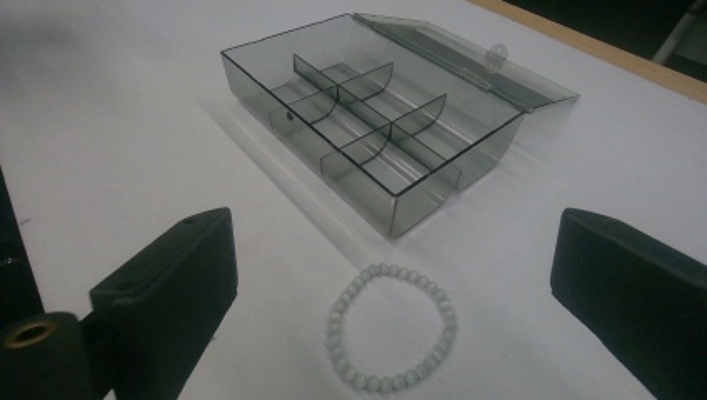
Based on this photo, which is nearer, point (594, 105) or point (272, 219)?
point (272, 219)

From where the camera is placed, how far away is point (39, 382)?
4.5 cm

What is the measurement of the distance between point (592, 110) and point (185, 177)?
33.9 cm

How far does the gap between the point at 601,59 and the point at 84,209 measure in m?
0.521

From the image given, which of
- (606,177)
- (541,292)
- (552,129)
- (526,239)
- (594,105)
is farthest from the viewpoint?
(594,105)

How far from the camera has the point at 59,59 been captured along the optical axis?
1.070 feet

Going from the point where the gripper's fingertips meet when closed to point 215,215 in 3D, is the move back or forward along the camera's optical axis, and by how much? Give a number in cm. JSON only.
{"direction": "back", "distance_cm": 2.7}

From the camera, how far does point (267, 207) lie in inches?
8.95

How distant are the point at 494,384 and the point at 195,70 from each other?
332 millimetres

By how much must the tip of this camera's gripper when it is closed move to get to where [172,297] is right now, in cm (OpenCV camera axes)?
(-4.1, 1.1, -4.8)

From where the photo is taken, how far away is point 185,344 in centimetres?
6.9

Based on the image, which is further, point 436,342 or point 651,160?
point 651,160

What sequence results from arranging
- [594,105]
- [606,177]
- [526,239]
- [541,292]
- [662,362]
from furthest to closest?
[594,105]
[606,177]
[526,239]
[541,292]
[662,362]

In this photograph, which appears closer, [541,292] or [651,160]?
[541,292]

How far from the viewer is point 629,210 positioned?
0.243 m

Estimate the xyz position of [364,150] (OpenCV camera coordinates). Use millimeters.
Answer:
(8, -35, 259)

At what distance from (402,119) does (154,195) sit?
172mm

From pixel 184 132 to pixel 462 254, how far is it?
0.216m

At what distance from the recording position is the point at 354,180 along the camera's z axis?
202 mm

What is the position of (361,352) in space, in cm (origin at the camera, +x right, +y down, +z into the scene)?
(0.4, 7.3, 17.2)

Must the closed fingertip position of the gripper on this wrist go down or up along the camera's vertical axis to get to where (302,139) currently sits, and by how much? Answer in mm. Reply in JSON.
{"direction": "up", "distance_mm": 45}

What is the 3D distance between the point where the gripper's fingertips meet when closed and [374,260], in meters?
0.098

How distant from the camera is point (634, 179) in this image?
0.264 m

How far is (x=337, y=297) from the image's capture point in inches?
7.48

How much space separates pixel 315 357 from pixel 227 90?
236 mm

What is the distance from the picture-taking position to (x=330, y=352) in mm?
172

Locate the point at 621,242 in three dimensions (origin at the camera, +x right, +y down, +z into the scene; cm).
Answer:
(5.5, 0.9, 7.4)
